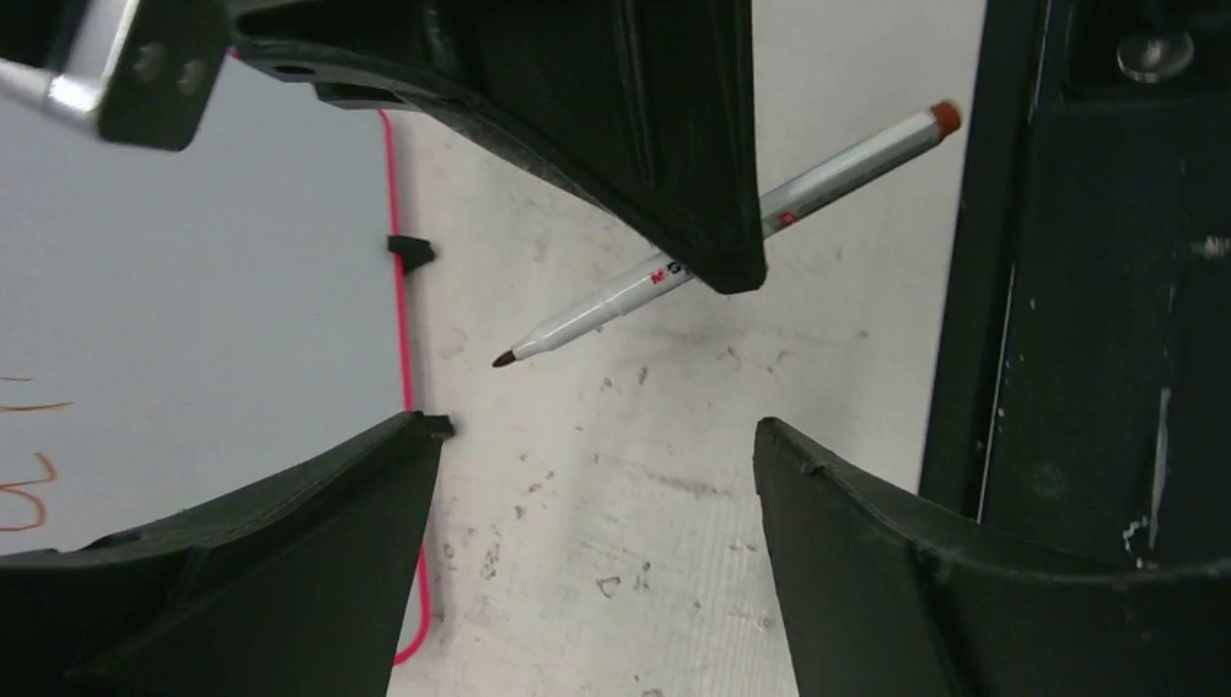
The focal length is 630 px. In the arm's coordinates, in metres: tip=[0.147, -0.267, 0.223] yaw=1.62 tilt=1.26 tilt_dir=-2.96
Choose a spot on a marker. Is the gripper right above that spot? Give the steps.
Marker: at (908, 138)
Going straight down, the gripper lands at: (754, 516)
Offset right in the picture ≈ 0.078 m
Offset up in the picture ≈ 0.068 m
Picture right, in the arm's axes = (cos(yaw), sin(yaw)) = (cos(1.62), sin(1.62)) = (-0.049, 0.999)
Picture up, in the arm's axes = (-sin(yaw), cos(yaw)) = (-0.999, -0.049)
Move = offset right × picture right + offset up × picture up = 0.078 × (-0.049, 0.999) + 0.068 × (-0.999, -0.049) = (-0.072, 0.075) m
Goal = tip + move = (0.147, -0.267) + (-0.072, 0.075) = (0.075, -0.192) m
Length of the move = √((-0.072)² + 0.075²) = 0.104 m
Lined up (within 0.02 m)? 0.104 ≥ 0.02, so no
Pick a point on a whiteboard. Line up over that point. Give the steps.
Whiteboard: at (198, 308)
Going straight down, the gripper lands at: (754, 516)
Offset right in the picture ≈ -0.290 m
Offset up in the picture ≈ 0.111 m
Picture right, in the arm's axes = (cos(yaw), sin(yaw)) = (cos(1.62), sin(1.62)) = (-0.049, 0.999)
Picture up, in the arm's axes = (-sin(yaw), cos(yaw)) = (-0.999, -0.049)
Move = offset right × picture right + offset up × picture up = -0.290 × (-0.049, 0.999) + 0.111 × (-0.999, -0.049) = (-0.097, -0.295) m
Goal = tip + move = (0.147, -0.267) + (-0.097, -0.295) = (0.050, -0.562) m
Length of the move = √((-0.097)² + (-0.295)²) = 0.311 m
Lined up before moving (within 0.02 m)? 0.311 ≥ 0.02, so no
